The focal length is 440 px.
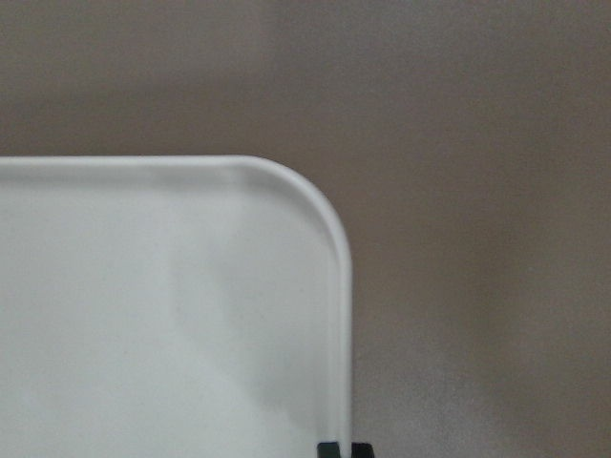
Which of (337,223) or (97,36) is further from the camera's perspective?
(97,36)

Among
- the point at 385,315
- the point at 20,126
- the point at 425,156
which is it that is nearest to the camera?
the point at 425,156

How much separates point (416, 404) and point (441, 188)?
0.386ft

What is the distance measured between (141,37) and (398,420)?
0.811 feet

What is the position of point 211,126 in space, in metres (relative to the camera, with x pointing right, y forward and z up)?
(-0.050, 0.232, 0.053)

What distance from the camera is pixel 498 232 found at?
0.213m

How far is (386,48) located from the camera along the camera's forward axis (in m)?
0.206

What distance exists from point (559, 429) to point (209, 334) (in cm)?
18.5

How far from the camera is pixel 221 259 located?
0.705ft

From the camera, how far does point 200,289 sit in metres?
0.214

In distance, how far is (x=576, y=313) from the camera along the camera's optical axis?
213 mm

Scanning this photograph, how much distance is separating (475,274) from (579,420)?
9.3 cm

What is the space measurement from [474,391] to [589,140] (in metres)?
0.135

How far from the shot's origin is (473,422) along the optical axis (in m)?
0.235

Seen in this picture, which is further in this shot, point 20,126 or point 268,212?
point 20,126

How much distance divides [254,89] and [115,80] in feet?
0.260

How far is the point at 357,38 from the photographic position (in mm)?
208

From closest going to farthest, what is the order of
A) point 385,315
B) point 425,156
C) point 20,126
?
point 425,156 < point 385,315 < point 20,126

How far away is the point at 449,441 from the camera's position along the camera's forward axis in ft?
0.787

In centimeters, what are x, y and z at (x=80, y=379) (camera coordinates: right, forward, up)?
(-10.9, 21.2, -7.3)

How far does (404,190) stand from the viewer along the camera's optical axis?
218 millimetres

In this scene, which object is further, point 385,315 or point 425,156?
point 385,315

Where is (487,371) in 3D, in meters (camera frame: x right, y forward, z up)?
(0.093, 0.228, -0.075)
